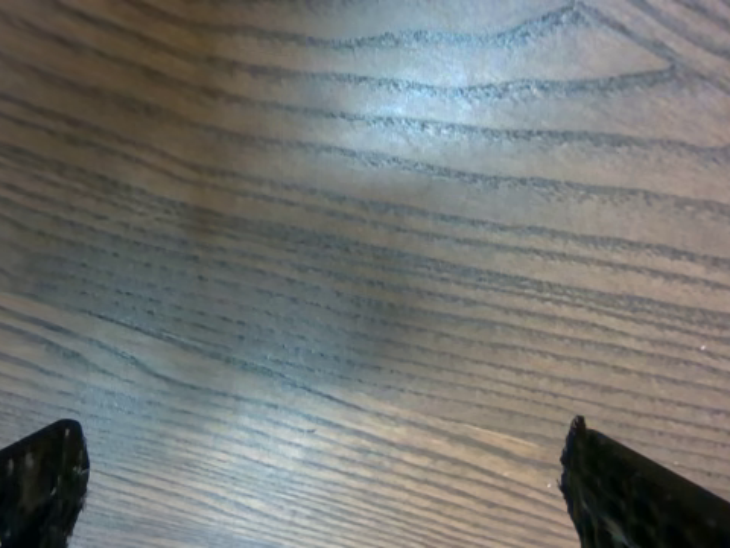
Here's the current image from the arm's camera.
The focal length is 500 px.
nearer of the point at 52,445 and the point at 250,244: the point at 52,445
range the point at 57,399 to the point at 408,466: 116 mm
the point at 332,495 z distance from camera: 173 mm
camera range to the point at 593,506: 88 mm
the point at 294,156 z distance from camera: 126 mm
camera-to-point at 57,399 distance: 142 mm
